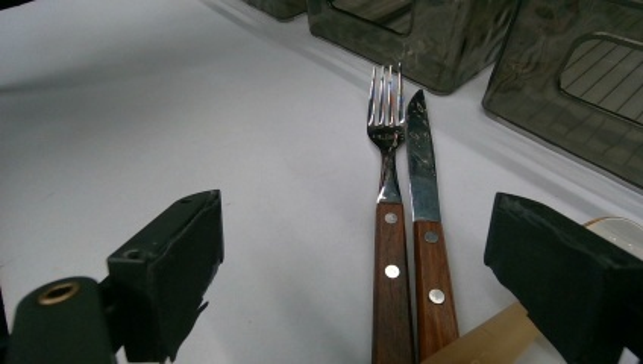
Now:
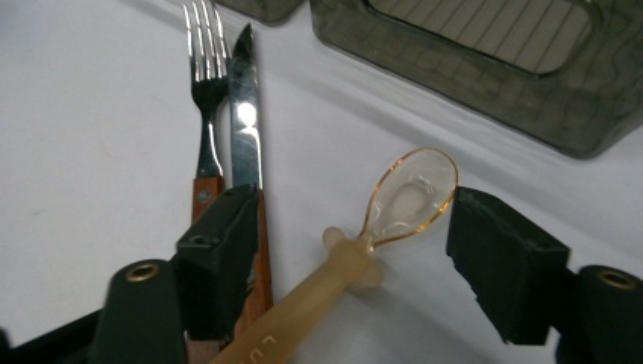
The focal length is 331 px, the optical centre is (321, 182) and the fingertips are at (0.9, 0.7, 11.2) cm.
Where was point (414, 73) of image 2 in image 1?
[585, 152]
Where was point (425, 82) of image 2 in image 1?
[596, 162]
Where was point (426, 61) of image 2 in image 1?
[600, 142]
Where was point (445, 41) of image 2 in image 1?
[640, 126]
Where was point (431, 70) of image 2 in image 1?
[603, 150]
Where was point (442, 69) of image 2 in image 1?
[615, 150]
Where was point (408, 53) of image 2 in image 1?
[578, 133]
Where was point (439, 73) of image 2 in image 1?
[611, 154]
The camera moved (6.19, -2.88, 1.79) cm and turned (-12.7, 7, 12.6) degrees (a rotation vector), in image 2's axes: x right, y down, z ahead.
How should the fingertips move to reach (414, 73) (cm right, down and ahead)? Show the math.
In image 1: (585, 152)
Lens distortion: small
Corrected for the turn = (585, 152) rotated by (12.7, -7, -12.6) degrees = (518, 29)
Disparity in x = 518 - 414 = 104 px
Pixels from centre = 518 - 321 = 197 px
Depth = (focal length * move right - pixels from centre * move ahead) / disparity = (331 * 6.19 - 197 * 1.79) / 104 = (2048.89 - 352.63) / 104 = 1696.26 / 104 = 16.3 cm
Right of the camera = (x - centre x) * depth / focal length = (414 - 321) * 16.3 / 331 = 4.6 cm
Down from the camera = (y - centre y) * depth / focal length = (73 - 182) * 16.3 / 331 = -5.4 cm
Offset = (right, down, depth) - fingertips = (4.6, -5.4, 16.3) - (0.9, 0.7, 11.2) = (3.7, -6.1, 5.1) cm
Would closing now pinch that exact spot? no
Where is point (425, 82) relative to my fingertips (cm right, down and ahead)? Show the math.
In image 1: (596, 162)
Lens distortion: small
Corrected for the turn = (596, 162) rotated by (12.7, -7, -12.6) degrees = (529, 37)
Disparity in x = 529 - 425 = 104 px
Pixels from centre = 529 - 321 = 208 px
Depth = (focal length * move right - pixels from centre * move ahead) / disparity = (331 * 6.19 - 208 * 1.79) / 104 = (2048.89 - 372.32) / 104 = 1676.57 / 104 = 16.1 cm
Right of the camera = (x - centre x) * depth / focal length = (425 - 321) * 16.1 / 331 = 5.1 cm
Down from the camera = (y - centre y) * depth / focal length = (82 - 182) * 16.1 / 331 = -4.9 cm
Offset = (right, down, depth) - fingertips = (5.1, -4.9, 16.1) - (0.9, 0.7, 11.2) = (4.2, -5.6, 4.9) cm
Would closing now pinch that exact spot? no
